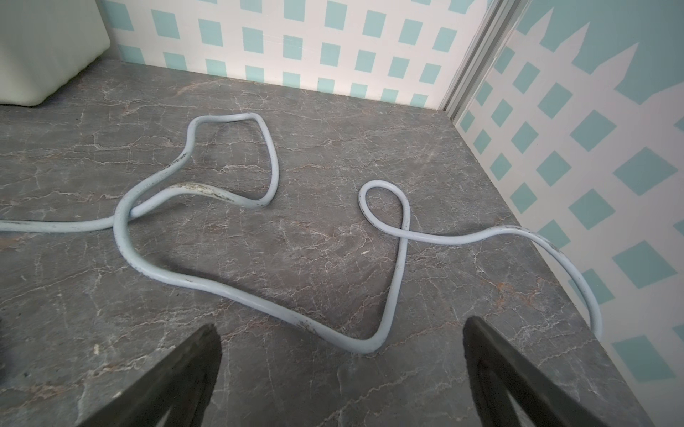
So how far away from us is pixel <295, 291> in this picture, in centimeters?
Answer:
18.0 centimeters
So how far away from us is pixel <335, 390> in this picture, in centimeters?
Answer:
14.8 centimeters
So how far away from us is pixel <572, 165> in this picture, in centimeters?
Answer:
27.5 centimeters
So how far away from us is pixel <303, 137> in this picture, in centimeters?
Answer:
30.1 centimeters
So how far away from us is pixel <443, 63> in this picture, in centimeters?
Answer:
41.5 centimeters
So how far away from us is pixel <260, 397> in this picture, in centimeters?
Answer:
13.9 centimeters
